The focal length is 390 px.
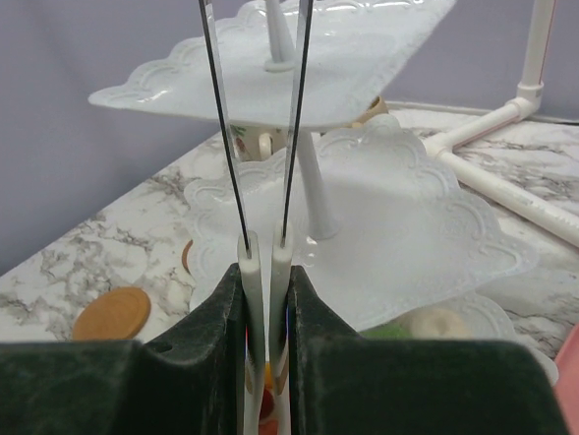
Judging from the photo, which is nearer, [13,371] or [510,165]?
[13,371]

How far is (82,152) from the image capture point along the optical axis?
25.35 inches

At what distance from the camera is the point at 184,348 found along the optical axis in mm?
75

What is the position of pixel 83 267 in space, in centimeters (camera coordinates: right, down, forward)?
(-28.9, 6.9, 53.3)

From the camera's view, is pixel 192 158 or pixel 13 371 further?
pixel 192 158

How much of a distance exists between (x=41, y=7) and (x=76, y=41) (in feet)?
0.192

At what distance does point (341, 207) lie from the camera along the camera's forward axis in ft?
0.943

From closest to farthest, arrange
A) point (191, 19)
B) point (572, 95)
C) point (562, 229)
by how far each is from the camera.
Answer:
point (562, 229), point (572, 95), point (191, 19)

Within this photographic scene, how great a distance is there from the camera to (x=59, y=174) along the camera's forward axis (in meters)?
0.625

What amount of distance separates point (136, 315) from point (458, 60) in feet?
1.994

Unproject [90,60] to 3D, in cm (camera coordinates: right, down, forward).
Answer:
(-32.2, -25.4, 62.1)

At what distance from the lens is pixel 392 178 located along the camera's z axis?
11.47 inches

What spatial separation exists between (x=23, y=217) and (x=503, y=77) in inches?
30.78

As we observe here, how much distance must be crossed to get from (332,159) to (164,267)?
0.933 ft

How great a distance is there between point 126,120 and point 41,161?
157mm

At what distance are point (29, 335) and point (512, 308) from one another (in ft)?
1.721

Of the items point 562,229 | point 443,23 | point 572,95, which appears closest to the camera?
point 562,229

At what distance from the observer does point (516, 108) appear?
56.5cm

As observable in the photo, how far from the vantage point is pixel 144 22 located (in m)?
0.673

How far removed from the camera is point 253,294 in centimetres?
11.5

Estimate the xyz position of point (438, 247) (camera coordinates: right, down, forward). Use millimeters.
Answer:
(92, 18, 236)

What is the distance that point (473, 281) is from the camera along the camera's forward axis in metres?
0.211

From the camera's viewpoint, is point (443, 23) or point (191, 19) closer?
point (443, 23)
